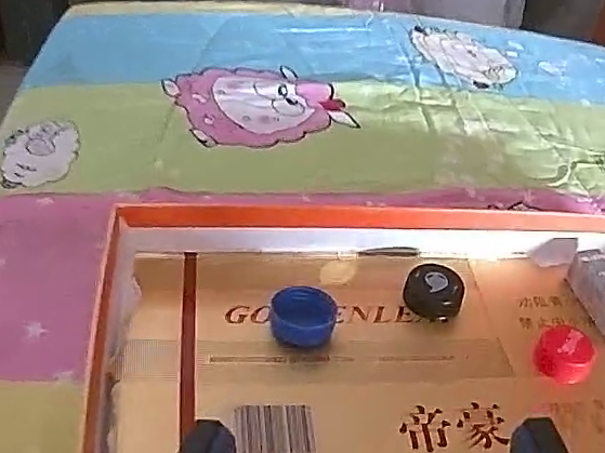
### If the black cap near (434, 289) rolls and bumps the red cap near (564, 351), does the red cap near (564, 351) get pushed left or right as the camera sees it?
(A) left (B) right
B

### Sorting the black cap near (434, 289) and the blue cap near (302, 316) by pixel x in ascending order, which comes first, the blue cap near (302, 316) or the black cap near (434, 289)?
(A) the black cap (B) the blue cap
B

